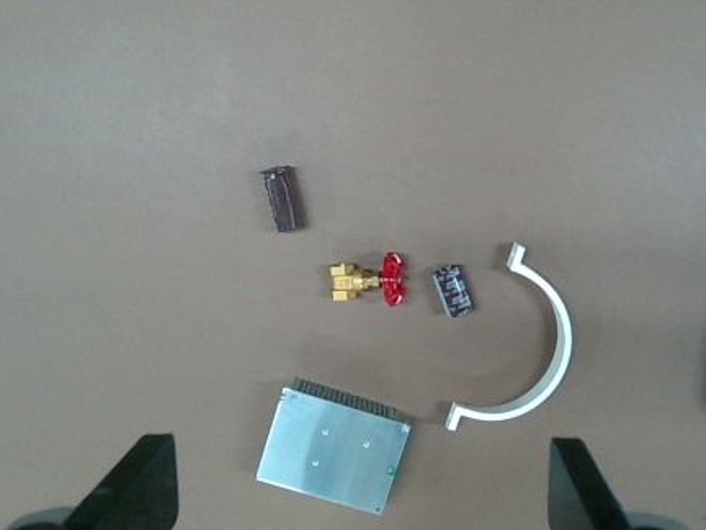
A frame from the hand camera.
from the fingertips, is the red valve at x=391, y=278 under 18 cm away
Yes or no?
no

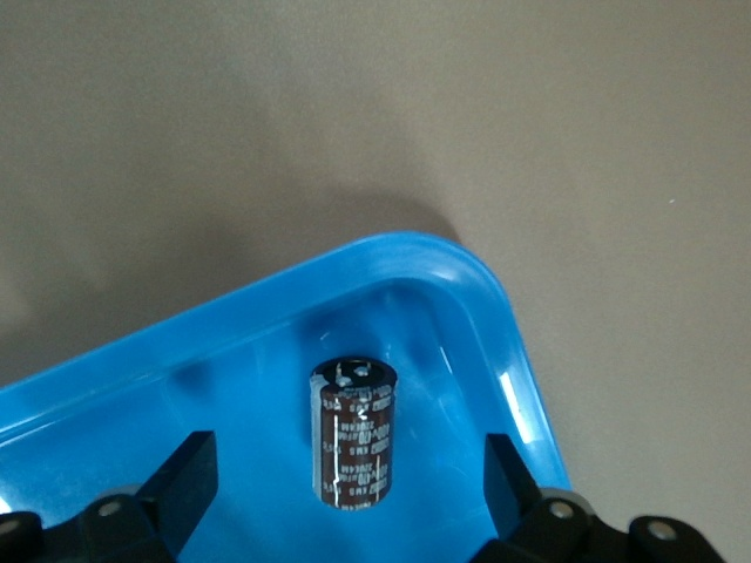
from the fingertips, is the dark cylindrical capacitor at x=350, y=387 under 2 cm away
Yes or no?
no

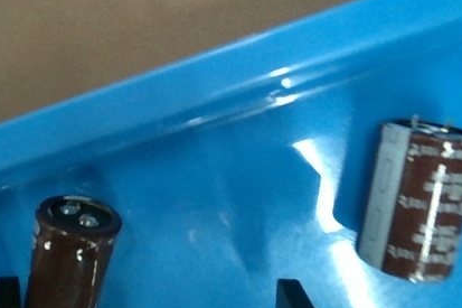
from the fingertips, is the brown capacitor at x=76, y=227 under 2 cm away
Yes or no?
no

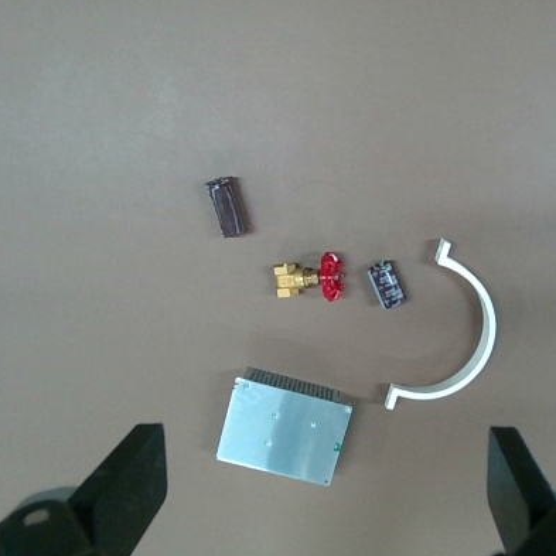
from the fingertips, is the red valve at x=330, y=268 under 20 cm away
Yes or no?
no

